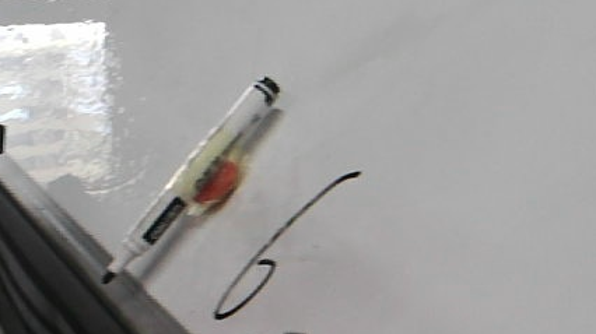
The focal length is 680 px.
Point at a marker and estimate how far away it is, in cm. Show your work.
Pixel: (207, 176)
Edges: (177, 172), (215, 203)
Apparent size = √((215 - 177)² + (203 - 172)²) = 49 px
True size ≈ 2.6 cm
Depth = focal length · true size / apparent size = 680 · 2.6 / 49 = 36.1 cm
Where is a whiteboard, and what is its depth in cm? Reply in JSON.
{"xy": [490, 49], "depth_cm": 32.3}
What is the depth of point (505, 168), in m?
0.286
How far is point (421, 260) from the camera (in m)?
0.285
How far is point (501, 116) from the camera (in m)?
0.300
